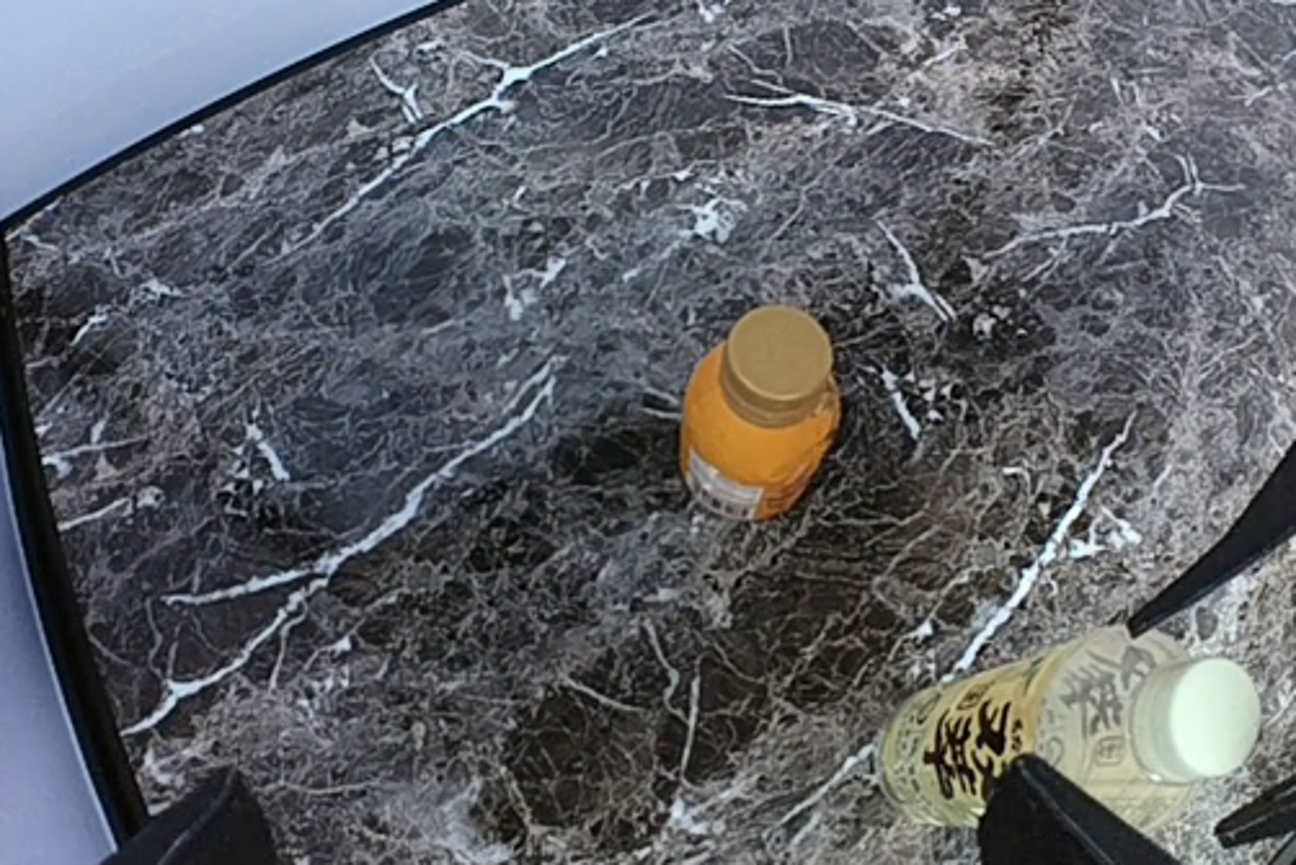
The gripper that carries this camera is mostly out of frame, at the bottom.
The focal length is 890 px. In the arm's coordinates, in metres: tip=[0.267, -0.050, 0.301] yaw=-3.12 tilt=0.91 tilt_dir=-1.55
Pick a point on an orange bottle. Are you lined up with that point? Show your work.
Orange bottle: at (757, 417)
Going straight down, the gripper lands at: (625, 802)
Offset right in the picture: about 0.049 m
Offset up in the picture: about 0.134 m
Picture right, in the arm's axes = (cos(yaw), sin(yaw)) = (cos(-3.12), sin(-3.12)) = (-1.000, -0.022)
Picture up, in the arm's axes = (-sin(yaw), cos(yaw)) = (0.022, -1.000)
Move = offset right * picture right + offset up * picture up = 0.049 * (-1.000, -0.022) + 0.134 * (0.022, -1.000) = (-0.046, -0.135) m
Target = tip + move = (0.267, -0.050) + (-0.046, -0.135) = (0.221, -0.185) m
Length of the move = sqrt((-0.046)^2 + (-0.135)^2) = 0.143 m
Lined up (within 0.02 m)? 0.143 >= 0.02, so no
